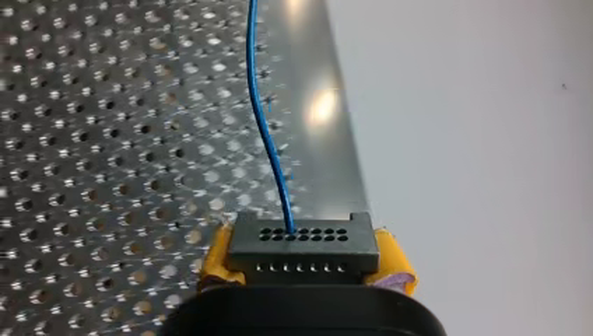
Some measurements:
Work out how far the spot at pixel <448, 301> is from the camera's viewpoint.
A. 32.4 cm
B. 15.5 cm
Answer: A
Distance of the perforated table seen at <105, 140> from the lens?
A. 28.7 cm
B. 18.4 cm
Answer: A
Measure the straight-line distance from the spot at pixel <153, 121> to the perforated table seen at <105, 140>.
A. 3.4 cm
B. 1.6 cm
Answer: A
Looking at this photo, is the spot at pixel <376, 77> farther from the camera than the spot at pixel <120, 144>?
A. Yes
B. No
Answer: A
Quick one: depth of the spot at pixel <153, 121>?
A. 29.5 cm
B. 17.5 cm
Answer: A
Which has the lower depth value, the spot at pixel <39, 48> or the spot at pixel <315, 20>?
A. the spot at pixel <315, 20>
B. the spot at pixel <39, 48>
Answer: B
